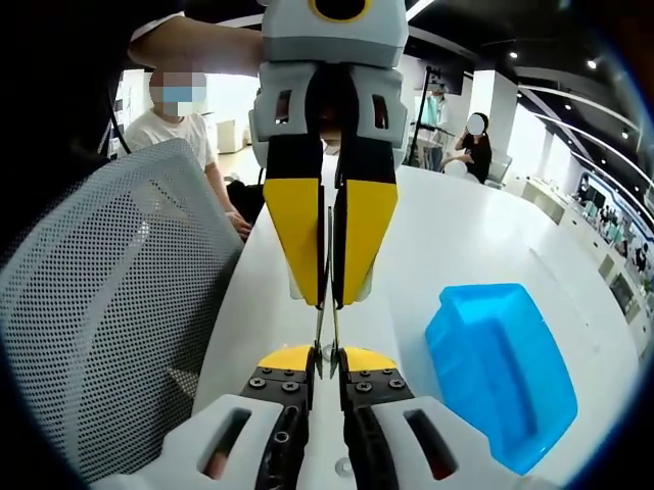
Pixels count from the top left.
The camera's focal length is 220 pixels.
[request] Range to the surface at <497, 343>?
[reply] 15.9 cm
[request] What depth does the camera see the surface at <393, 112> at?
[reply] 8.5 cm
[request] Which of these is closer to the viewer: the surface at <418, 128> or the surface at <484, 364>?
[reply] The surface at <484, 364>
